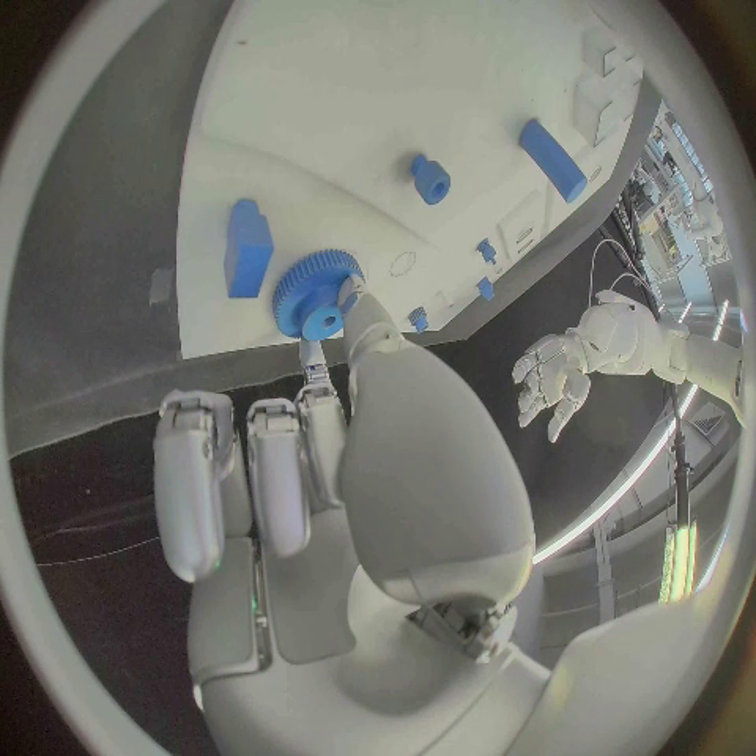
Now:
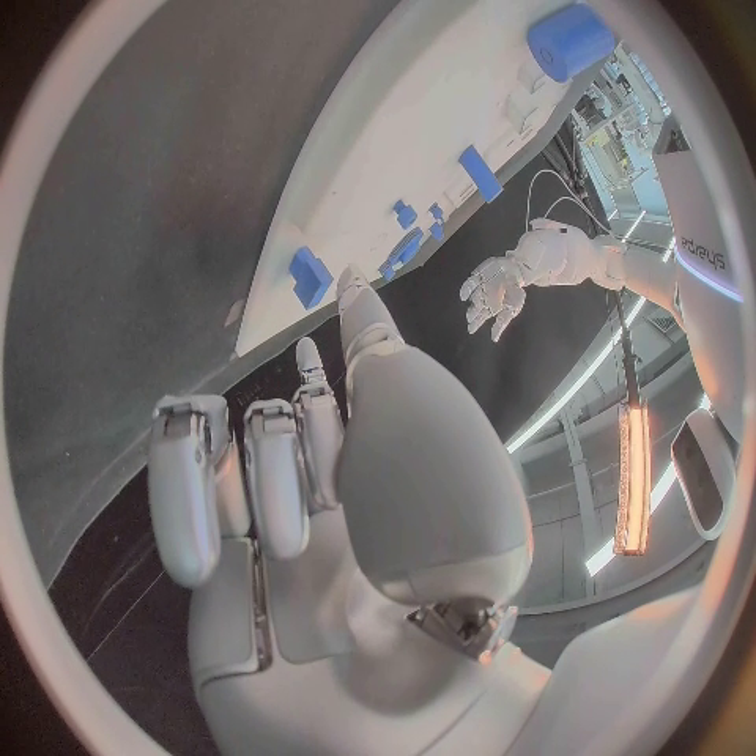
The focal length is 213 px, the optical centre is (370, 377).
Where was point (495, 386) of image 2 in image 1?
[530, 489]
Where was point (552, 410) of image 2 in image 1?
[586, 521]
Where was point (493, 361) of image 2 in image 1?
[532, 461]
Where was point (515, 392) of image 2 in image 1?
[551, 499]
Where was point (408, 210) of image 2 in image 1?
[433, 167]
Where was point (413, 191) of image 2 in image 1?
[451, 167]
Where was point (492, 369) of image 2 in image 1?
[529, 469]
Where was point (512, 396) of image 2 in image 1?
[547, 503]
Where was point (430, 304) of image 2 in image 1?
[472, 386]
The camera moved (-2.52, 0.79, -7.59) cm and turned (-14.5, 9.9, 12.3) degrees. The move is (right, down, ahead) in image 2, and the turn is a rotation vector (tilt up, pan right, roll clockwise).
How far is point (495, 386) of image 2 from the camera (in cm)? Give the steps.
Match in image 1: (530, 489)
Lens distortion: too large to triangulate
Depth ≈ 114.6 cm
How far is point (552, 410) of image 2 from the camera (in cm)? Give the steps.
Match in image 1: (586, 521)
Lens distortion: too large to triangulate
Depth ≈ 186.4 cm
